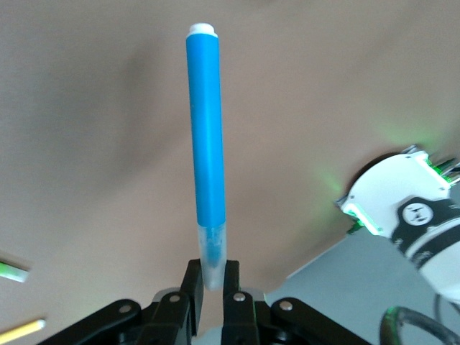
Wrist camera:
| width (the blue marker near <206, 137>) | 1.5 centimeters. |
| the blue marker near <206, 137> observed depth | 12.8 centimeters. |
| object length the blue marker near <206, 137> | 13.4 centimeters. |
